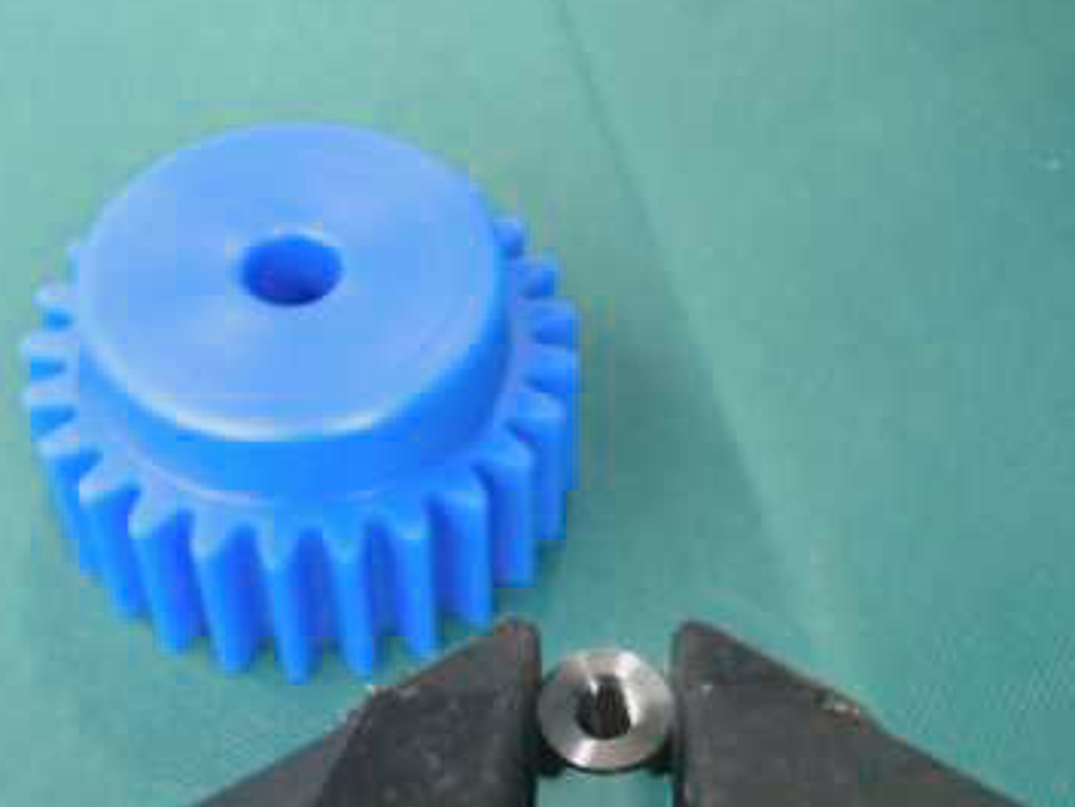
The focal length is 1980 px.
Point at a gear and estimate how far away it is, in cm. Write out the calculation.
Pixel: (299, 357)
Edges: (299, 126), (299, 677)
Size in pixels = 677 - 126 = 551 px
Actual size: about 8.1 cm
Distance = focal length * actual size / size in pixels = 1980 * 8.1 / 551 = 29.1 cm
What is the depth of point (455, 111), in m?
0.354
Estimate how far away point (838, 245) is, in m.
0.339
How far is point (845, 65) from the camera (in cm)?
36.4
